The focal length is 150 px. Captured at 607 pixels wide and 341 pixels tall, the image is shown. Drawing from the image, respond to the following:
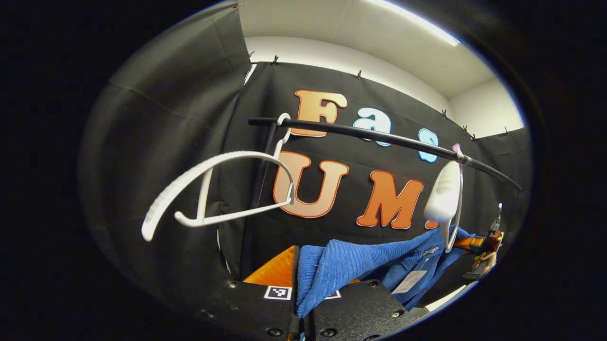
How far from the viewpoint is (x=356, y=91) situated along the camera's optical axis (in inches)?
28.03

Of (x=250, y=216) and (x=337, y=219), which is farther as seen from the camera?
(x=337, y=219)

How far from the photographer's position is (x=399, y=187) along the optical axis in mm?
641

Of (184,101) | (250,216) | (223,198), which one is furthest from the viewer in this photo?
(223,198)

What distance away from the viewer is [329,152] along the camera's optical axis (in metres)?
0.651

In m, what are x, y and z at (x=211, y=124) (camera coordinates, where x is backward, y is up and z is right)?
(-0.551, 0.244, -0.402)

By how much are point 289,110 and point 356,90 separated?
1.383ft

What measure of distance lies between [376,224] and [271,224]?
1.647ft

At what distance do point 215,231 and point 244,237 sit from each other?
0.544 m

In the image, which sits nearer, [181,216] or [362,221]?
[181,216]

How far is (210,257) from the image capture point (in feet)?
1.814

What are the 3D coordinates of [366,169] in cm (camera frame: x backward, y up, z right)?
(-64.5, 1.6, 29.0)

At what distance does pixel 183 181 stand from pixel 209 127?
1.979ft

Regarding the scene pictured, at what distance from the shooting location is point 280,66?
0.738 metres

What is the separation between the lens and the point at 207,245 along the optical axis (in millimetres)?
548

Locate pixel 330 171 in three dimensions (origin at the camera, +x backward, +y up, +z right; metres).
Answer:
(-0.634, 0.006, 0.116)

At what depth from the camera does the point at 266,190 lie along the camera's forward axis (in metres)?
0.664

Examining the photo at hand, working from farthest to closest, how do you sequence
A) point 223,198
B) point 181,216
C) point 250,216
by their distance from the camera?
point 223,198, point 250,216, point 181,216

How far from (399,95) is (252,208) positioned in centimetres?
107.7

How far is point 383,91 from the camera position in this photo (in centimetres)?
71.9

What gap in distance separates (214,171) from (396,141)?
65.9cm

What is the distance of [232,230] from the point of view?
667mm

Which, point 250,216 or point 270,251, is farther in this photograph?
point 270,251
